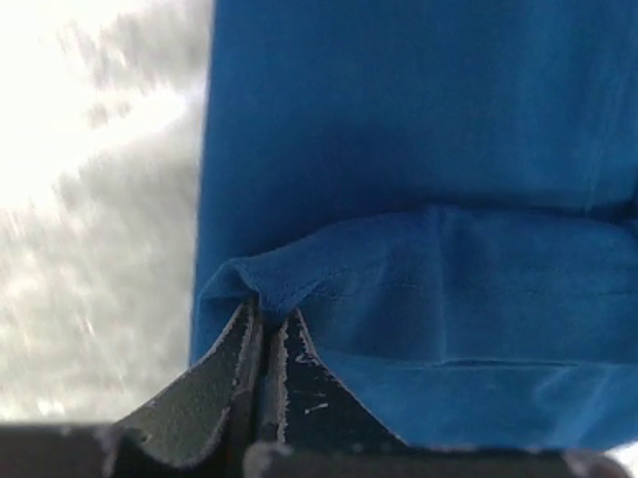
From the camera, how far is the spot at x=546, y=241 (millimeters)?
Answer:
approx. 186 millimeters
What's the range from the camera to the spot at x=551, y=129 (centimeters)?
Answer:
approx. 18.0 centimeters
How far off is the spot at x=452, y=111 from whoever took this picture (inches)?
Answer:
approx. 6.7 inches
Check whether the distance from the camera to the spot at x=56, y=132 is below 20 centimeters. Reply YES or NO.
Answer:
YES
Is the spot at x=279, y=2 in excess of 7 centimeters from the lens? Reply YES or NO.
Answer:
YES
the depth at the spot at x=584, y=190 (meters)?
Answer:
approx. 0.192 meters
